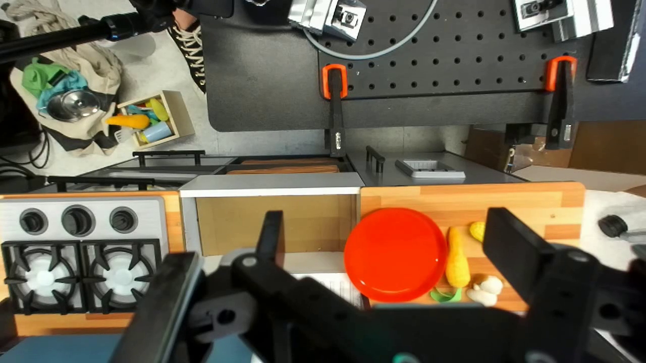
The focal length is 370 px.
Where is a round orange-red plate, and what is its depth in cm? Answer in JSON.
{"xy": [395, 251], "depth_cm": 68.0}
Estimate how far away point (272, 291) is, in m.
0.094
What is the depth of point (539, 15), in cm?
44.5
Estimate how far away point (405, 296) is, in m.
0.687
